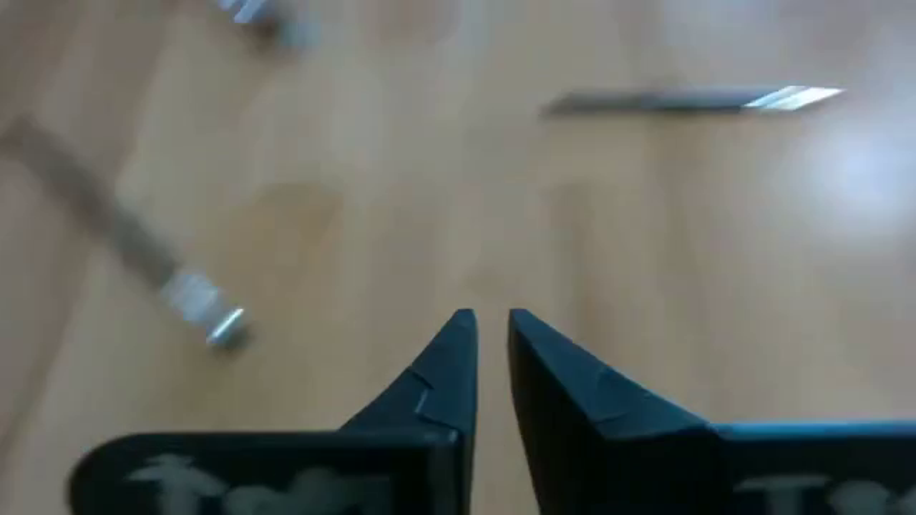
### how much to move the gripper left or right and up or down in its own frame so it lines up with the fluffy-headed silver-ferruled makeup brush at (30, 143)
Left by 18 centimeters and up by 3 centimeters.

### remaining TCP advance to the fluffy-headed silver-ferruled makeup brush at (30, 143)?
9 centimeters.

